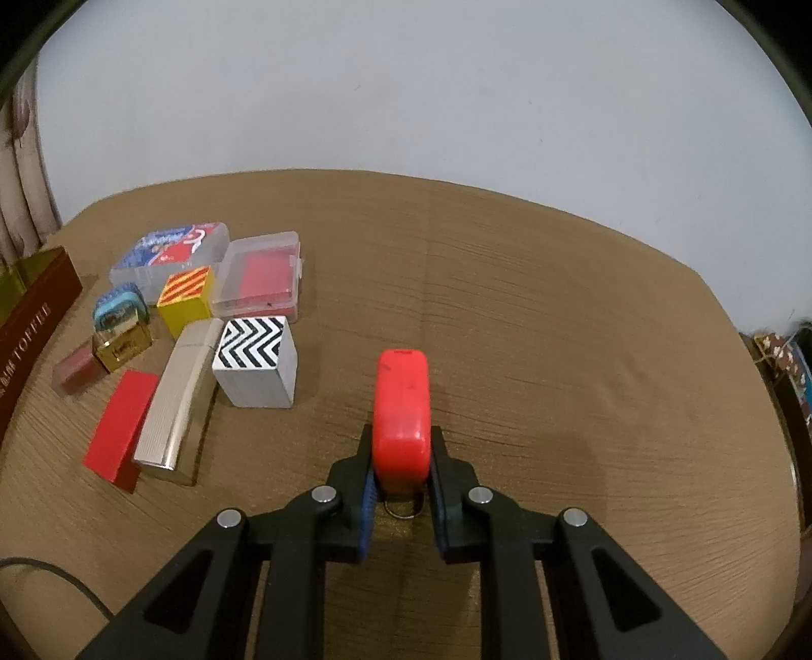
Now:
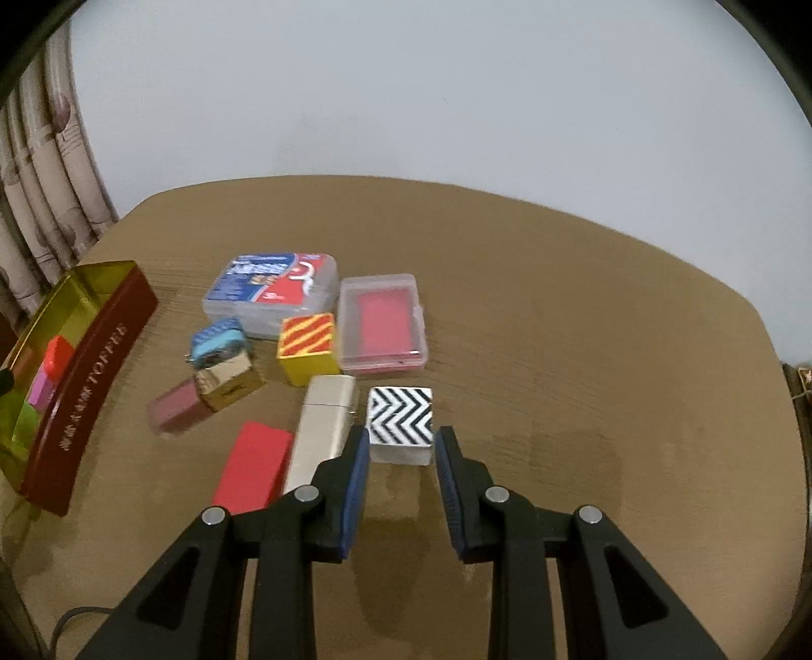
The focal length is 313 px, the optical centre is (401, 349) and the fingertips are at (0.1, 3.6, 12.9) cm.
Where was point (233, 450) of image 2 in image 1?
[110, 399]
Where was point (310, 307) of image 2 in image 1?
[194, 263]
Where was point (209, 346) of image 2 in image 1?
[107, 308]
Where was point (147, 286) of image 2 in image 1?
[73, 271]
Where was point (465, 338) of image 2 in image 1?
[349, 288]
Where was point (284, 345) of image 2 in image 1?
[164, 295]
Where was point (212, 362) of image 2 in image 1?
[110, 323]
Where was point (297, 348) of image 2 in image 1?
[174, 295]
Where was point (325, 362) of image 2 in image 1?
[197, 307]
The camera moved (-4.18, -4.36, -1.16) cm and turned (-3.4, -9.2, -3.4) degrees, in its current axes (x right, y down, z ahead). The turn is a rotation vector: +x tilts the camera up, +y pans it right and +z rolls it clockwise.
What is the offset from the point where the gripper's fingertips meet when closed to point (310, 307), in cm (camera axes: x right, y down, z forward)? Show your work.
In image 1: (194, 263)
Lens distortion: too large to triangulate
Depth ≈ 18.0 cm
Right of the camera ≈ -5.4 cm
Down from the camera ≈ -2.5 cm
From the fingertips = (right, down, depth) - fingertips = (-5.4, -2.5, 18.0) - (0.1, 3.6, 12.9) = (-5.5, -6.1, 5.1) cm
Between the fingers? no
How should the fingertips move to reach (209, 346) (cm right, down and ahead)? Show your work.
In image 1: (107, 308)
Lens distortion: too large to triangulate
Depth ≈ 16.6 cm
Right of the camera ≈ -11.8 cm
Down from the camera ≈ -0.2 cm
From the fingertips = (right, down, depth) - fingertips = (-11.8, -0.2, 16.6) - (0.1, 3.6, 12.9) = (-11.9, -3.8, 3.7) cm
Between the fingers? no
